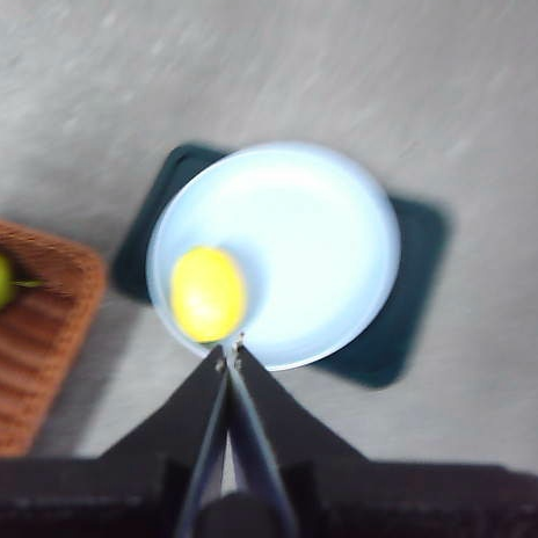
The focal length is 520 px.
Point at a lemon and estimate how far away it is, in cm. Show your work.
Location: (209, 288)
Edges: (208, 247), (208, 341)
Span in the image = 341 − 247 = 94 px
Actual span ≈ 7.2 cm
Depth = focal length × actual span / span in the image = 520 × 7.2 / 94 = 39.8 cm
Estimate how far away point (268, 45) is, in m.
0.55
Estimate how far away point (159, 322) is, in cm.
45.3
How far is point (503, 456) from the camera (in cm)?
36.7
